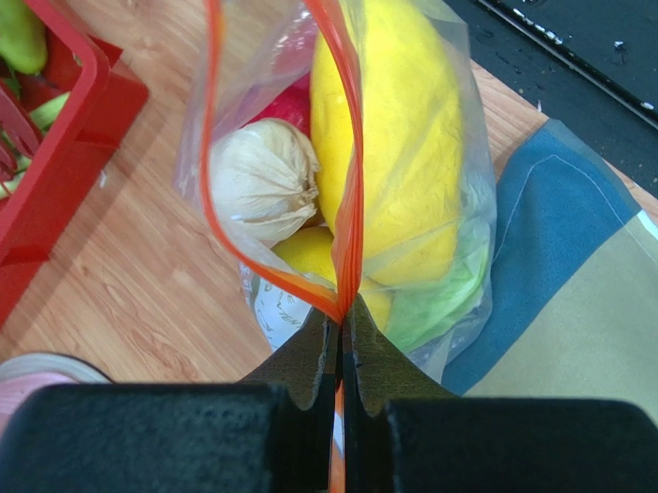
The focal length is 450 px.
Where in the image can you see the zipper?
(351, 185)

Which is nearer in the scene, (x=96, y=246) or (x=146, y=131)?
(x=146, y=131)

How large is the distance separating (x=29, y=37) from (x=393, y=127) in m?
0.419

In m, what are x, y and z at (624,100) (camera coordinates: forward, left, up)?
(0.289, -0.199, 0.098)

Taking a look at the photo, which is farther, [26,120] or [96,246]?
[96,246]

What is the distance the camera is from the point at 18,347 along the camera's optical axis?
1.639 ft

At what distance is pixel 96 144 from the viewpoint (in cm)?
38.9

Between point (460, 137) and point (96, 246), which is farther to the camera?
point (96, 246)

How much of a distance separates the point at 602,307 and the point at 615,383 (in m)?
0.039

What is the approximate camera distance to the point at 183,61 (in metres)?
0.397

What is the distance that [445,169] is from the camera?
16.5cm

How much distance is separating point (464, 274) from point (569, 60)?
0.215 metres

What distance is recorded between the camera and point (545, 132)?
28.3 cm

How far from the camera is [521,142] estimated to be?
12.11 inches

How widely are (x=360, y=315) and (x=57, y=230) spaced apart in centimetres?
43.3

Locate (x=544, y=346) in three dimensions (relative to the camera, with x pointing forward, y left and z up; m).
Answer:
(0.219, -0.109, -0.051)

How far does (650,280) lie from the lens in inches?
9.55

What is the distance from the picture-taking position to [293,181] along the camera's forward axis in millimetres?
156
